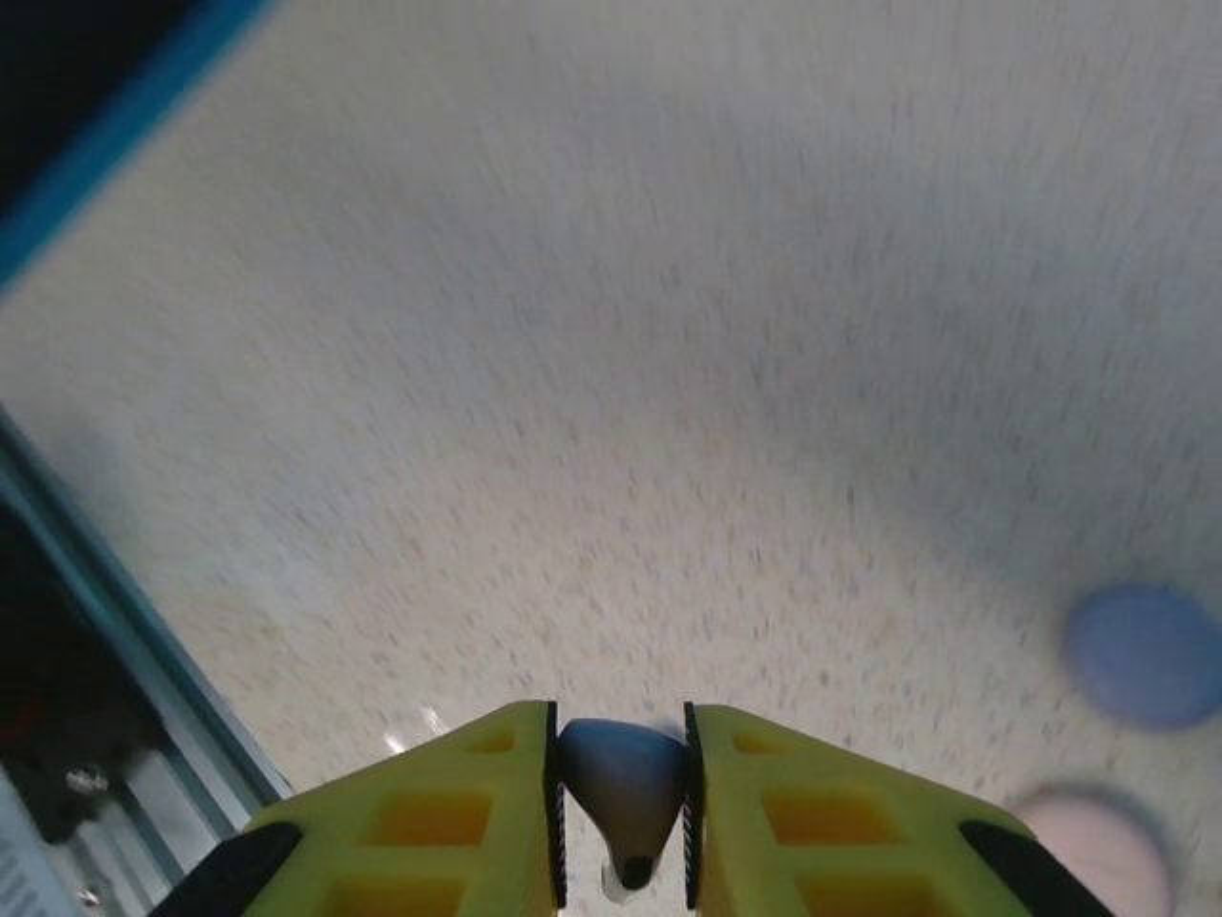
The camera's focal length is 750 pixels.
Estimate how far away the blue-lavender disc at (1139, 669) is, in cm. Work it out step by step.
Real size: about 4.8 cm
Edge pixels: (1139, 583), (1139, 726)
Size in pixels = 726 - 583 = 143 px
Distance = focal length * real size / size in pixels = 750 * 4.8 / 143 = 25.2 cm
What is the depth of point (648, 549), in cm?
32.5
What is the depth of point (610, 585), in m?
0.324
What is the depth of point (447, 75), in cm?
45.5
